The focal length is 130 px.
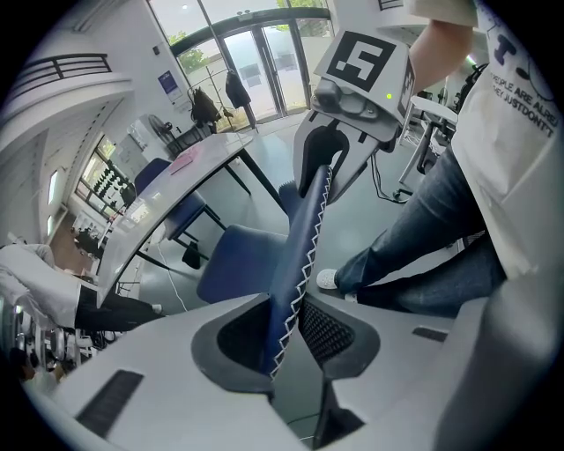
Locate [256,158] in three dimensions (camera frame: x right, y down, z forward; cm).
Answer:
(-39.3, -108.6, 193.3)

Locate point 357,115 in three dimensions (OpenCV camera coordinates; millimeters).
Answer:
(79, -117, 104)

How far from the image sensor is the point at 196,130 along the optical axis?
7.700ft

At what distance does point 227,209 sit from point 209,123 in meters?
2.433

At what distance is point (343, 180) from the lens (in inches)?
5.30

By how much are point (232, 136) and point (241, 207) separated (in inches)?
34.03

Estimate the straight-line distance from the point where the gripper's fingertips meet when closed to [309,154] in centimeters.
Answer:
15.9

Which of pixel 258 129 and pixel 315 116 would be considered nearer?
pixel 315 116

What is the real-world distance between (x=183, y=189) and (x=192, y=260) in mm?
1056

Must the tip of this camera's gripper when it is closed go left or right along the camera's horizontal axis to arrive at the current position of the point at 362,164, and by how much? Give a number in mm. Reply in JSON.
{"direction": "right", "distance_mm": 75}

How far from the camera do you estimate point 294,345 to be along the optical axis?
69.6 centimetres

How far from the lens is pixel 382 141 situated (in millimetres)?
99

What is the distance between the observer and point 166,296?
105.3 cm

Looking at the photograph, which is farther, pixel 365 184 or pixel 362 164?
pixel 365 184

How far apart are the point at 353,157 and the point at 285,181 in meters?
1.424

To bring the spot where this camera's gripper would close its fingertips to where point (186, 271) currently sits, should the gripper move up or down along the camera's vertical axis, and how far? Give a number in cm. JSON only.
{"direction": "down", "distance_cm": 40.5}

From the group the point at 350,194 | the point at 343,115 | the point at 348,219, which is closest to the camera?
the point at 343,115

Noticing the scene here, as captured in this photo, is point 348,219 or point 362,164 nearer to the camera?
point 362,164

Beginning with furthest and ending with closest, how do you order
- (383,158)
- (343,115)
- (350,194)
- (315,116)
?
(383,158) > (350,194) > (315,116) > (343,115)

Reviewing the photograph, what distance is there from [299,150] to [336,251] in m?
0.887

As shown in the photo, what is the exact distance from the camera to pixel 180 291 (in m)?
1.058

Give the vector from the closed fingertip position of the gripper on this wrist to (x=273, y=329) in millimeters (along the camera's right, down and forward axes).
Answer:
(-14, 18, -32)

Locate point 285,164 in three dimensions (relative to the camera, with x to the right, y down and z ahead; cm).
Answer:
(5.3, -82.8, 165.3)

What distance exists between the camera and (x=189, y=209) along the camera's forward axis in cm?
87.6

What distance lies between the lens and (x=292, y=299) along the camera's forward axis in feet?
0.280

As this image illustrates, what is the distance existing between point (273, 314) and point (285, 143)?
2.419m

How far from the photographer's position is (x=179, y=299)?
101.2cm
